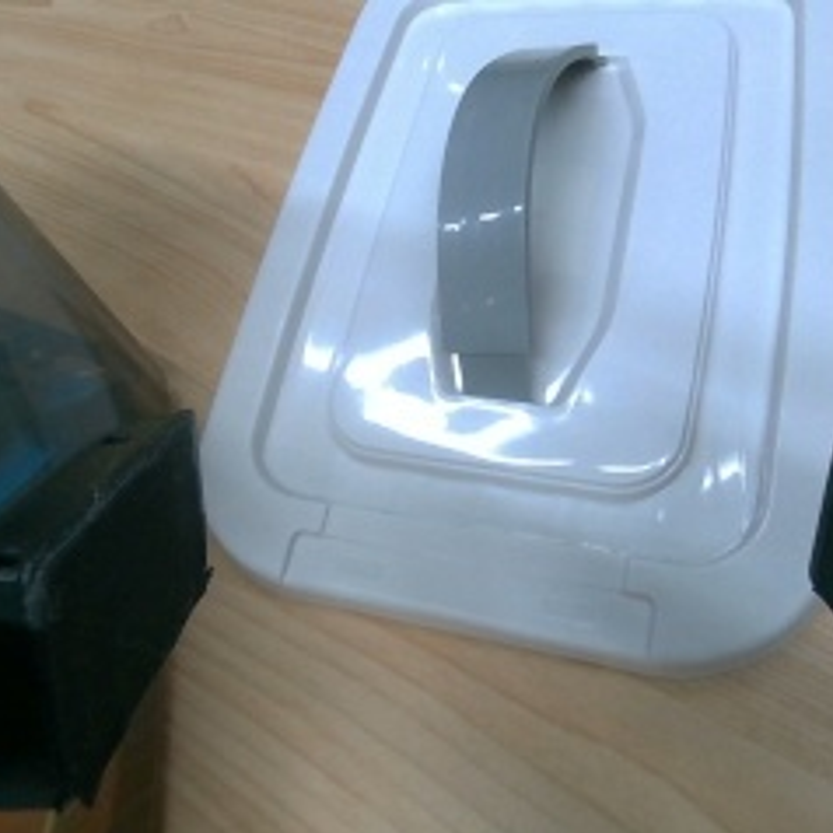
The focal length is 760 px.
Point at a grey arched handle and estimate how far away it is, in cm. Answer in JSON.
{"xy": [516, 211], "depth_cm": 18.5}
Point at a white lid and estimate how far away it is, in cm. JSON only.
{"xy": [568, 330], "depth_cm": 21.0}
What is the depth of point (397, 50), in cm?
27.2
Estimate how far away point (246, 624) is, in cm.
20.5
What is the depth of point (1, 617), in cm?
6.4
